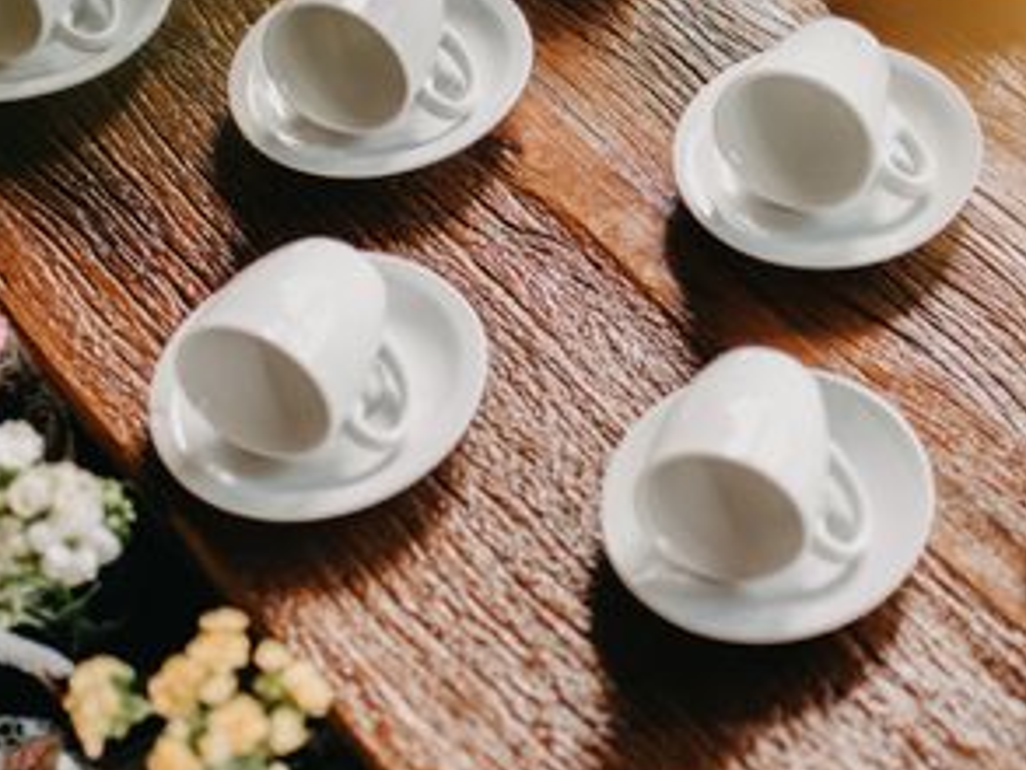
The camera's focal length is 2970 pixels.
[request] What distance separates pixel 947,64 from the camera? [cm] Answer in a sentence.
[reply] I'd say 121.2 cm.
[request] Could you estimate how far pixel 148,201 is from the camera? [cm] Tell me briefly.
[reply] About 116.3 cm.
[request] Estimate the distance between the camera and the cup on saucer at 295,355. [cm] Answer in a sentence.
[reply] I'd say 103.1 cm.
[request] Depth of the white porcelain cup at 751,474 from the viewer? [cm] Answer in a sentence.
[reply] That's 99.3 cm.
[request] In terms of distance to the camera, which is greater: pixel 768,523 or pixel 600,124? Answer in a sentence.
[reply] That would be pixel 600,124.
